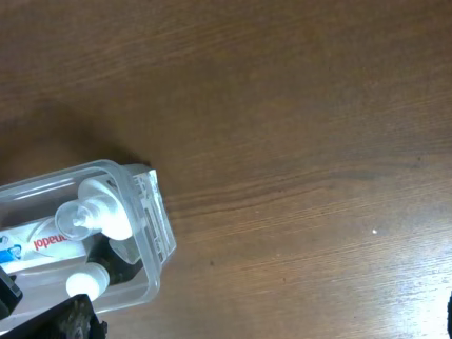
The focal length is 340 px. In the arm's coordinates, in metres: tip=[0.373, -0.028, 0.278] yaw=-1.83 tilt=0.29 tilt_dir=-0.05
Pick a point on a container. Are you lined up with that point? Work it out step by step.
Container: pixel (6, 206)
Where the gripper would land: (275, 182)
Offset right in the picture ~ -0.323 m
Offset up in the picture ~ -0.034 m
Picture right, in the arm's axes = (cos(yaw), sin(yaw)) = (cos(-1.83), sin(-1.83)) = (-0.256, -0.967)
Picture up, in the arm's axes = (-sin(yaw), cos(yaw)) = (0.967, -0.256)
Move = offset right * picture right + offset up * picture up = -0.323 * (-0.256, -0.967) + (-0.034) * (0.967, -0.256) = (0.050, 0.321) m
Target = tip + move = (0.373, -0.028) + (0.050, 0.321) = (0.423, 0.293) m
Length of the move = sqrt(0.050**2 + 0.321**2) = 0.325 m
Lined up (within 0.02 m)? 0.325 >= 0.02, so no
